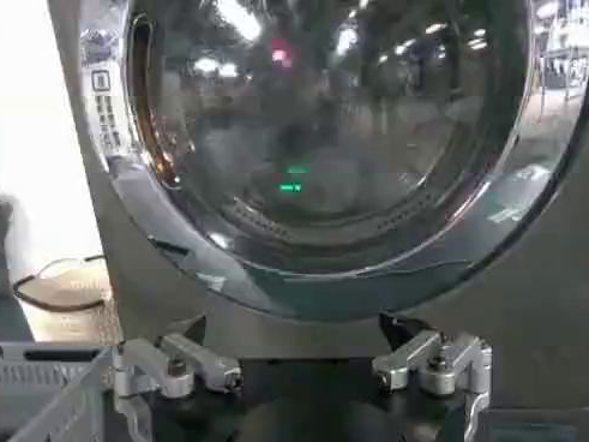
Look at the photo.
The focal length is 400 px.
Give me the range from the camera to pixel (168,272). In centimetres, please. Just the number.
58.8
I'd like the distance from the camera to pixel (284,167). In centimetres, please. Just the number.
53.7
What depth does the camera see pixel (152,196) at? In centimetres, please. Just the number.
51.5
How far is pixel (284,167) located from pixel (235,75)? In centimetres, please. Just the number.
13.6
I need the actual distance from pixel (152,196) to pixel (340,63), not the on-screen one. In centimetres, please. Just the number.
29.4
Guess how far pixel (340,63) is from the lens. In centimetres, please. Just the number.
50.6
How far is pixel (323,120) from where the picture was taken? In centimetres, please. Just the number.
52.0
